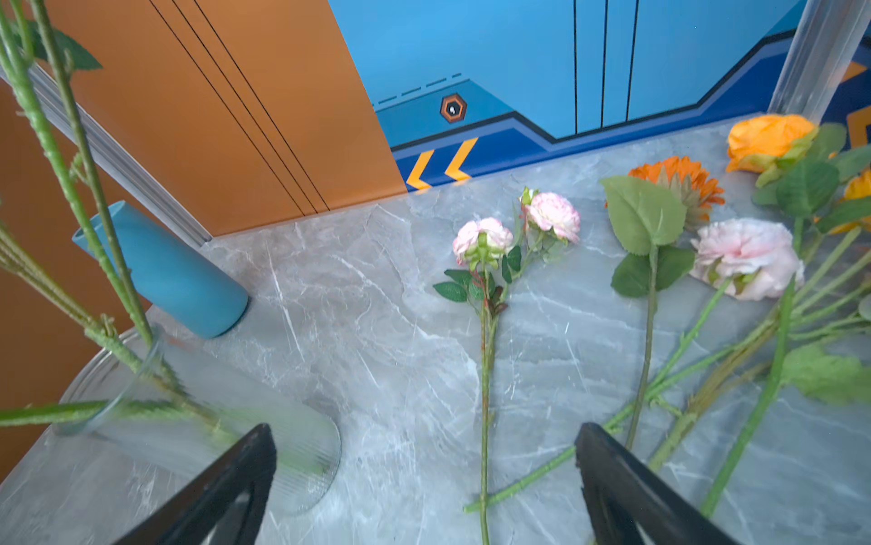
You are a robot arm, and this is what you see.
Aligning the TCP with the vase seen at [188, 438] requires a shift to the left.
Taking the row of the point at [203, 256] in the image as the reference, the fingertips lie below it.
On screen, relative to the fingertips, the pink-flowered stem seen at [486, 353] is higher.
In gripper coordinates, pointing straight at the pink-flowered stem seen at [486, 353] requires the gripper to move down.
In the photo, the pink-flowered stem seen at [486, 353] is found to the right of the gripper.
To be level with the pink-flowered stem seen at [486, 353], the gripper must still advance 18.0 cm.
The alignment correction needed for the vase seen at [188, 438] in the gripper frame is 15.5 cm to the left and 10.1 cm down.
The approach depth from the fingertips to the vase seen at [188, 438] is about 7.2 cm.
